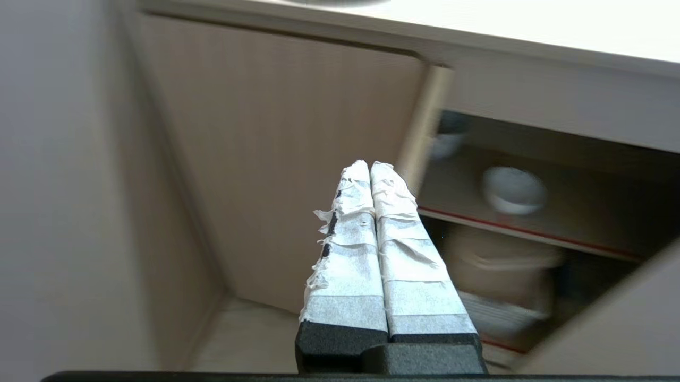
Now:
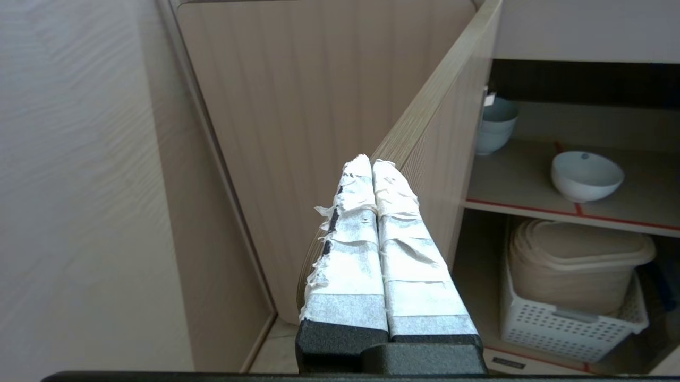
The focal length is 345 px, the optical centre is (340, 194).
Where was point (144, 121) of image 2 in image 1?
[85, 200]
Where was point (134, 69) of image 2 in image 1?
[78, 156]
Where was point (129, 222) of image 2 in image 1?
[64, 293]
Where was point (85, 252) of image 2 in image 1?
[17, 329]
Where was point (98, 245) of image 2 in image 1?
[31, 320]
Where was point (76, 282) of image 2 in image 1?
[4, 359]
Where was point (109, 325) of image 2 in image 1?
out of view
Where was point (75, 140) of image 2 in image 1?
[16, 227]
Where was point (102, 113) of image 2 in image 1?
[45, 199]
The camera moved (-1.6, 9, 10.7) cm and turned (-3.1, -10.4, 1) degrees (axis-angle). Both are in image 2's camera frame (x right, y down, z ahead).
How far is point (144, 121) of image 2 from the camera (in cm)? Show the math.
Match in image 1: (85, 200)
Lens distortion: small
Without the rotation = (85, 200) rotated by (3.1, 10.4, -1) degrees = (171, 185)
Shift in y = 185 − 121 = 64 px
Pixels from centre = 185 − 194 = -9 px
Depth = (focal length × move down − pixels from centre × move ahead) ÷ shift = (345 × 9 − (-9) × 10.7) ÷ 64 = (3105 − (-96.3)) ÷ 64 = 3201.3 ÷ 64 = 50.0 cm
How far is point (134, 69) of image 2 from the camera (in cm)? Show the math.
Match in image 1: (78, 156)
Lens distortion: small
Without the rotation = (78, 156) rotated by (3.1, 10.4, -1) degrees = (164, 146)
Shift in y = 146 − 69 = 77 px
Pixels from centre = 146 − 194 = -48 px
Depth = (focal length × move down − pixels from centre × move ahead) ÷ shift = (345 × 9 − (-48) × 10.7) ÷ 77 = (3105 − (-513.6)) ÷ 77 = 3618.6 ÷ 77 = 47.0 cm
